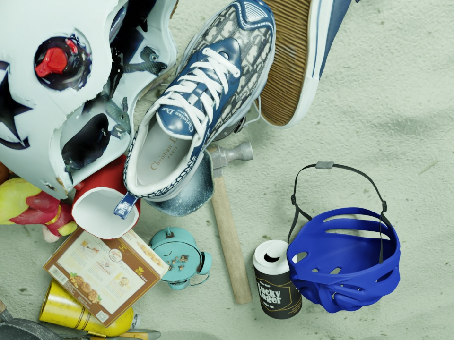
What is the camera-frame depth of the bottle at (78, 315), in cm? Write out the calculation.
Edges: (44, 299), (130, 328)
Physical span across the view ≈ 15.5 cm
Span in the image = √((130 − 44)² + (328 − 299)²) = 91 px
Focal length ≈ 430 px
Distance from the camera = focal length × physical span ÷ span in the image = 430 × 15.5 ÷ 91 = 73.2 cm
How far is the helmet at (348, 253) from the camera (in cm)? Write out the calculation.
Edges: (332, 161), (332, 312)
Physical span across the view ≈ 21.9 cm
Span in the image = 312 − 161 = 151 px
Distance from the camera = focal length × physical span ÷ span in the image = 430 × 21.9 ÷ 151 = 62.4 cm
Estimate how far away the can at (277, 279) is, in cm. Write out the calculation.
Edges: (265, 241), (286, 319)
Physical span across the view ≈ 13.6 cm
Span in the image = √((286 − 265)² + (319 − 241)²) = 81 px
Distance from the camera = focal length × physical span ÷ span in the image = 430 × 13.6 ÷ 81 = 72.2 cm
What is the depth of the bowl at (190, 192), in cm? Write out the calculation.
Edges: (151, 206), (210, 155)
Physical span across the view ≈ 10.6 cm
Span in the image = √((210 − 151)² + (206 − 155)²) = 78 px
Distance from the camera = focal length × physical span ÷ span in the image = 430 × 10.6 ÷ 78 = 58.4 cm
